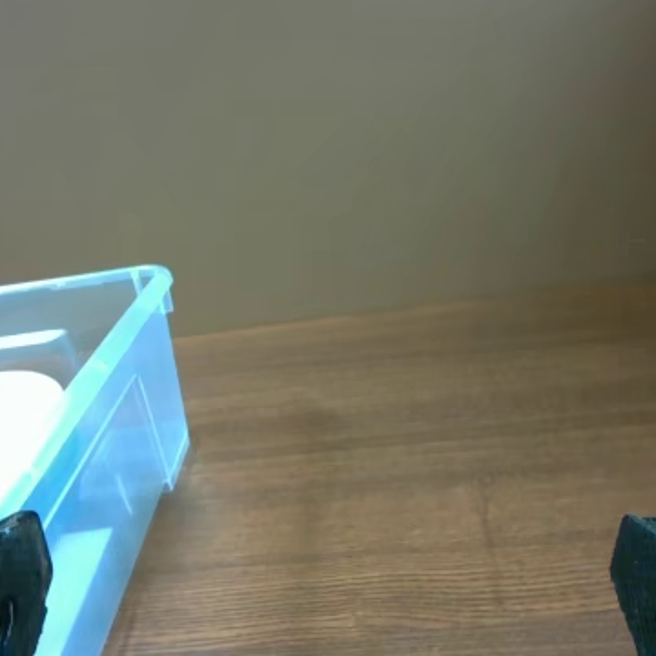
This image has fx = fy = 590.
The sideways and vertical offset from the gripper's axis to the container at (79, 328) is 20.0 cm left and 11.2 cm down.
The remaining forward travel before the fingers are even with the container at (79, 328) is 32.3 cm.
